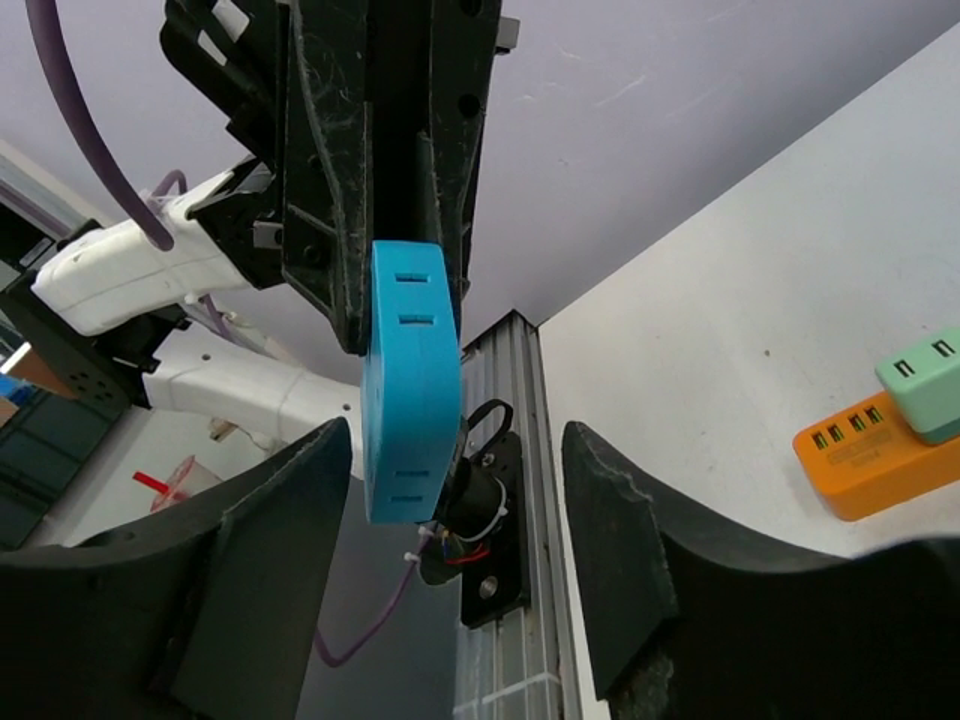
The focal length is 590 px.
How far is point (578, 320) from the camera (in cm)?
68.7
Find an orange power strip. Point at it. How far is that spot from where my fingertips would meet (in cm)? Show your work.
Where the fingertips would meet: pixel (455, 434), depth ≈ 14.9 cm
Orange power strip: pixel (867, 464), depth ≈ 31.5 cm
Ahead = object depth - fingertip depth = 31.5 - 14.9 = 16.6 cm
Right of the fingertips ≈ 21.6 cm
Down from the fingertips ≈ 3.5 cm
Distance = √(ahead² + right² + down²) = √(16.6² + 21.6² + 3.5²) = 27.5 cm
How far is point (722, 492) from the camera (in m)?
0.405
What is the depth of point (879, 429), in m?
0.322
